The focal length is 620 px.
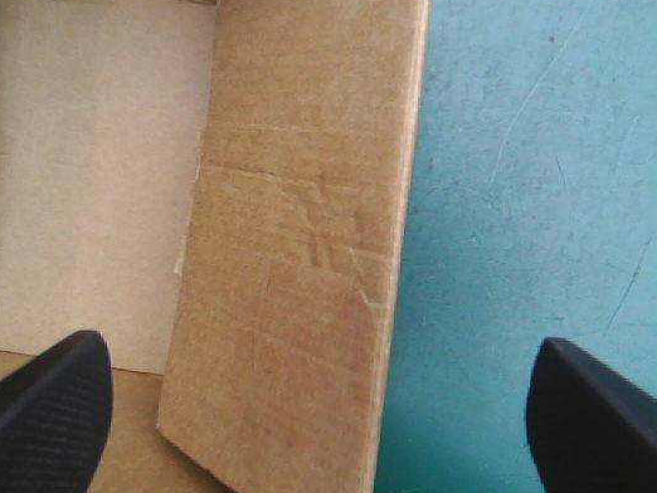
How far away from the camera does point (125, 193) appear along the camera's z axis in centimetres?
29.0

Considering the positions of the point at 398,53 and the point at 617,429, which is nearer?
the point at 617,429

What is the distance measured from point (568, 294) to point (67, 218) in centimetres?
23.0

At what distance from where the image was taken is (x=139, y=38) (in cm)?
28.5

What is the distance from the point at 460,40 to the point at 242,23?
0.102 meters

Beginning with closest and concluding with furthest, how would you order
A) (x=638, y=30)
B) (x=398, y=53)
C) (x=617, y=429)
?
(x=617, y=429) < (x=398, y=53) < (x=638, y=30)

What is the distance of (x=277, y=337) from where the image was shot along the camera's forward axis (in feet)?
0.637

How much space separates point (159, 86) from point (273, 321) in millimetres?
146

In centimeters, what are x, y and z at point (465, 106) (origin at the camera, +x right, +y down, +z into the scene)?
(6.0, -6.2, 27.2)

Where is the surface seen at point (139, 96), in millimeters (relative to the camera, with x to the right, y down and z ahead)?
(-89, -70, 287)

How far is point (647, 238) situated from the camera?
0.267 meters

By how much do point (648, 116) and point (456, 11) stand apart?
92 millimetres

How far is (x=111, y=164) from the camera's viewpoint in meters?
0.290

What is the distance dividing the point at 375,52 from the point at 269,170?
53mm

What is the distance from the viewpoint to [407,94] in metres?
0.166

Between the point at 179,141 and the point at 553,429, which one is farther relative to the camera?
the point at 179,141

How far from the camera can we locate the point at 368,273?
0.171 metres

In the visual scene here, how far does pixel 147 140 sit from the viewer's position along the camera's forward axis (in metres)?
0.288

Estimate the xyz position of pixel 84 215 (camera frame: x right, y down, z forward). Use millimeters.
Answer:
(-115, -15, 293)

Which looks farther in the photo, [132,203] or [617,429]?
[132,203]

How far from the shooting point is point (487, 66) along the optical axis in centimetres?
27.0

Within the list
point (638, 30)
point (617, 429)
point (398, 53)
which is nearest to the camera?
point (617, 429)

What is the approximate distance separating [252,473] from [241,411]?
0.019m
